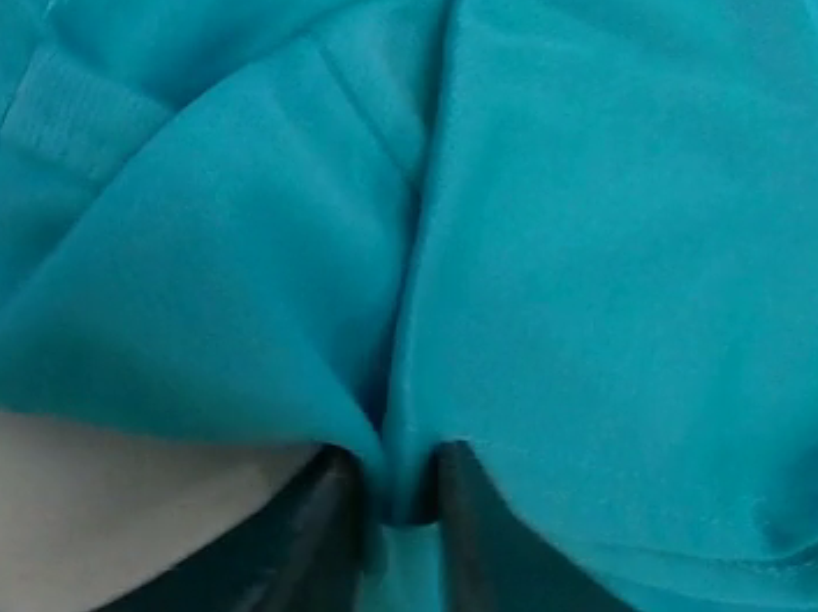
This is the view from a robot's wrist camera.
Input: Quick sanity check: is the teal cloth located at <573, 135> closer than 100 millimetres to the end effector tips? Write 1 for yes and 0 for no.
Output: 1
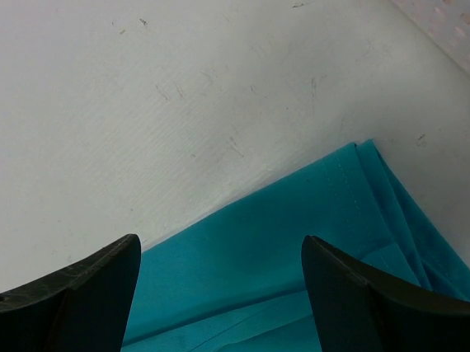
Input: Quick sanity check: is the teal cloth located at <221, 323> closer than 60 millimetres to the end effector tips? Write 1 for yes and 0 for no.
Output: 0
